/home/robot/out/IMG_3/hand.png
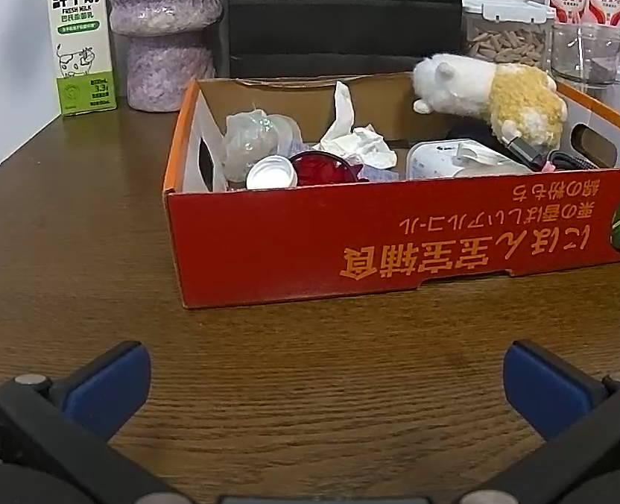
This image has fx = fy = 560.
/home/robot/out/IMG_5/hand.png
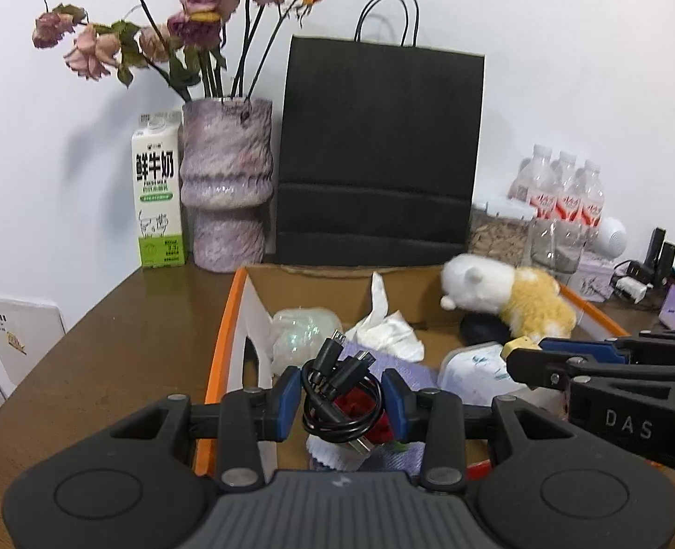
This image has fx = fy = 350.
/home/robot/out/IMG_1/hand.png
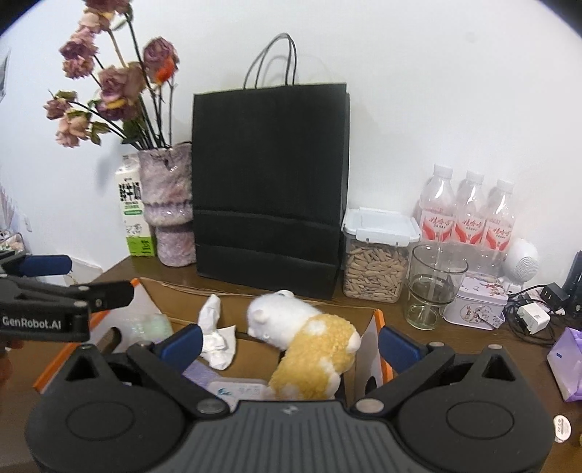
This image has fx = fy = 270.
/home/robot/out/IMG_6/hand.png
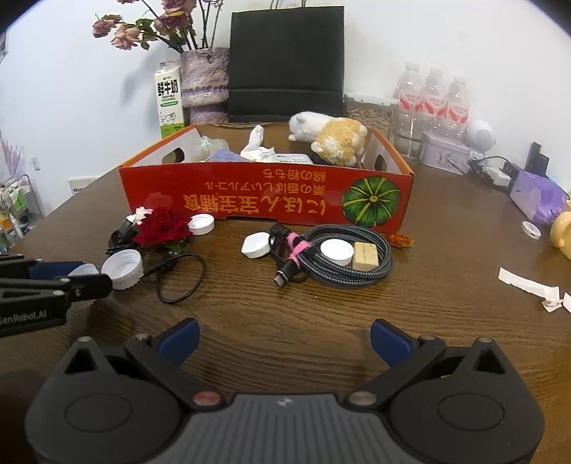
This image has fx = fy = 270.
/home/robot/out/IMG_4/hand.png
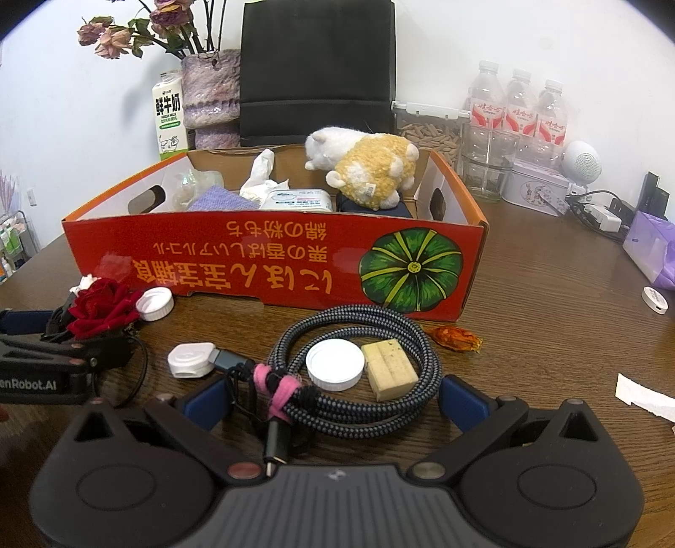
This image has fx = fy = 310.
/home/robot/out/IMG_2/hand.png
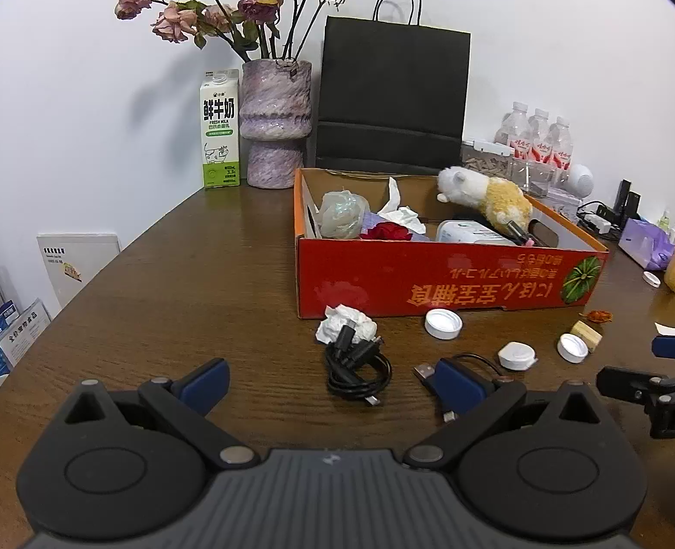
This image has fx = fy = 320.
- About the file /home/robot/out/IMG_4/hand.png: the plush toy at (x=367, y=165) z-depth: 23.8 cm
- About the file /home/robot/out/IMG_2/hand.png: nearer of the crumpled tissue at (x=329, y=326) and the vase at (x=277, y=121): The crumpled tissue
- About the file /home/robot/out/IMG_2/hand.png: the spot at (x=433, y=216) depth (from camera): 46.4 cm
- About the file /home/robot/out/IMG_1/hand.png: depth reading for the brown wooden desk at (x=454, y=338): 34.6 cm
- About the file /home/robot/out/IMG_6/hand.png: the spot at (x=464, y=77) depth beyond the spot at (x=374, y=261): 20.6 cm
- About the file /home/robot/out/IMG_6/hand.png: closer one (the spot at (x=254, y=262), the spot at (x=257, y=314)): The spot at (x=257, y=314)
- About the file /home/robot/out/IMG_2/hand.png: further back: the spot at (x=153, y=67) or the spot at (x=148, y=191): The spot at (x=148, y=191)
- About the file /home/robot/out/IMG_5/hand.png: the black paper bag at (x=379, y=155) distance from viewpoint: 42.4 cm
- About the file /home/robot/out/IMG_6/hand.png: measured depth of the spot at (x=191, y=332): 12.1 cm
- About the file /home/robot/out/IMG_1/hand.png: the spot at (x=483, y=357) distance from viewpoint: 7.0 cm
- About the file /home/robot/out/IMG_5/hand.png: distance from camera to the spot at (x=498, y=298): 29.2 cm
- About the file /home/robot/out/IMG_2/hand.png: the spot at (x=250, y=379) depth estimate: 20.2 cm
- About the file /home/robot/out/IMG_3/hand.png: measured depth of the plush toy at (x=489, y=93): 42.0 cm
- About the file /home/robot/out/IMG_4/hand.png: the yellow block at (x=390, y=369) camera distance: 15.6 cm
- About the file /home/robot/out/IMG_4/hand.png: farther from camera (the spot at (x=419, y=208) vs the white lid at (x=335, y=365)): The spot at (x=419, y=208)
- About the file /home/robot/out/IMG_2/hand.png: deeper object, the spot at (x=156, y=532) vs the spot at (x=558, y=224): The spot at (x=558, y=224)
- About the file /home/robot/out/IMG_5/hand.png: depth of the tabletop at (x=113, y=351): 29.2 cm
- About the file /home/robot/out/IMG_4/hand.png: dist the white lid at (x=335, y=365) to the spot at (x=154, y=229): 14.7 cm
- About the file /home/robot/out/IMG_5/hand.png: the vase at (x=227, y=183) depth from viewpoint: 42.3 cm
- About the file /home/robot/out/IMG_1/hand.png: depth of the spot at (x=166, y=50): 26.3 cm
